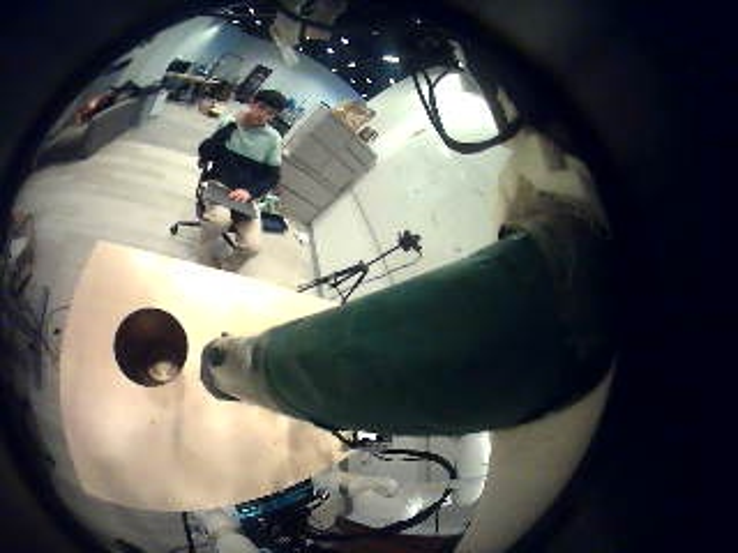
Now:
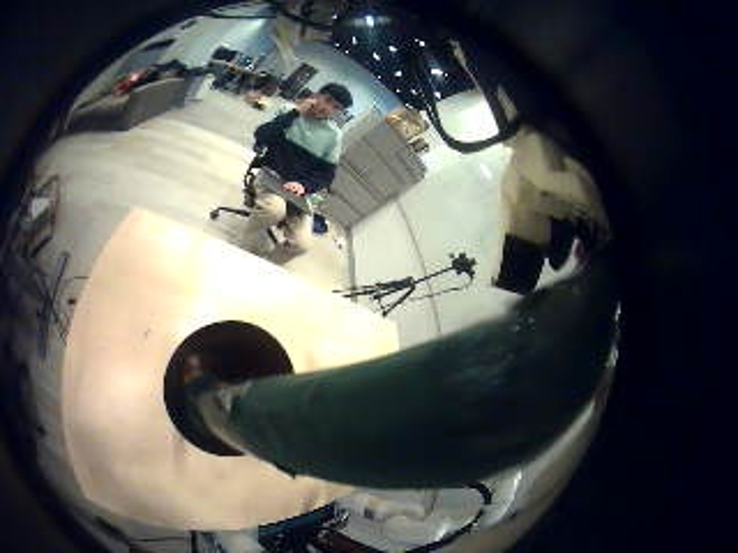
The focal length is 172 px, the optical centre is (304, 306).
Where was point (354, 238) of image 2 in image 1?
[314, 232]
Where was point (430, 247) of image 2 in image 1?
[384, 230]
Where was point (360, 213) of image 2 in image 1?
[318, 207]
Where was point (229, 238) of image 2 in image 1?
[188, 249]
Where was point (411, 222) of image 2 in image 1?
[365, 209]
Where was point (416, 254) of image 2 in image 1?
[372, 239]
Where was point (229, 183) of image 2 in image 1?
[186, 197]
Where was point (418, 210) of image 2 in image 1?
[371, 197]
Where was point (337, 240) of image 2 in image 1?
[298, 236]
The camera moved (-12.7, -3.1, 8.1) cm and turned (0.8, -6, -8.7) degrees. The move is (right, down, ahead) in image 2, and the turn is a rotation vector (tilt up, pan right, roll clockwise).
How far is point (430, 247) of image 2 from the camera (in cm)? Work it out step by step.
In image 1: (384, 230)
Lens distortion: too large to triangulate
Depth ≈ 126.8 cm
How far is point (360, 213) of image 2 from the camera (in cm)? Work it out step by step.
In image 1: (318, 207)
Lens distortion: too large to triangulate
Depth ≈ 205.1 cm
